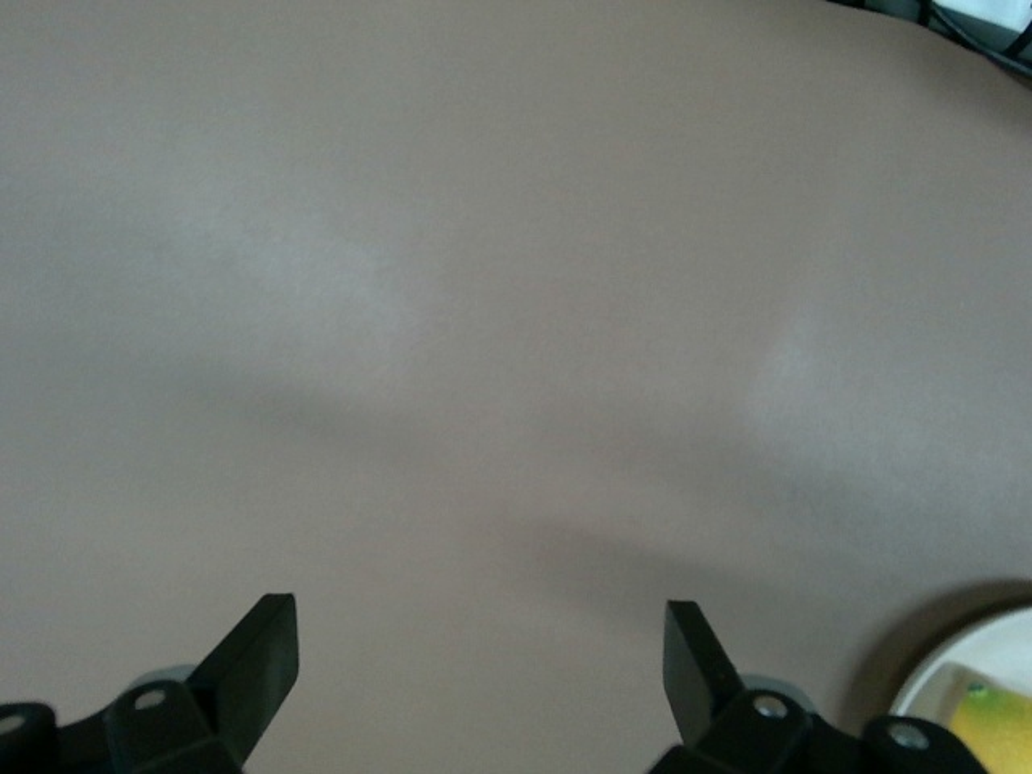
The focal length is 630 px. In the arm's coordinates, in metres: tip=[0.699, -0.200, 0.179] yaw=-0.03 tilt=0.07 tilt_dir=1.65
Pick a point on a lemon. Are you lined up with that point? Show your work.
Lemon: at (990, 721)
Where the gripper would land: (505, 499)
Error right in the image ≈ 0.252 m
Error up in the image ≈ -0.118 m
Image right, in the arm's axes = (cos(yaw), sin(yaw)) = (cos(-0.03), sin(-0.03)) = (1.000, -0.030)
Image up, in the arm's axes = (-sin(yaw), cos(yaw)) = (0.030, 1.000)
Move = error right × image right + error up × image up = 0.252 × (1.000, -0.030) + (-0.118) × (0.030, 1.000) = (0.248, -0.126) m
Target = tip + move = (0.699, -0.200) + (0.248, -0.126) = (0.947, -0.326) m
Length of the move = √(0.248² + (-0.126)²) = 0.278 m
Lined up (within 0.02 m)? 0.278 ≥ 0.02, so no
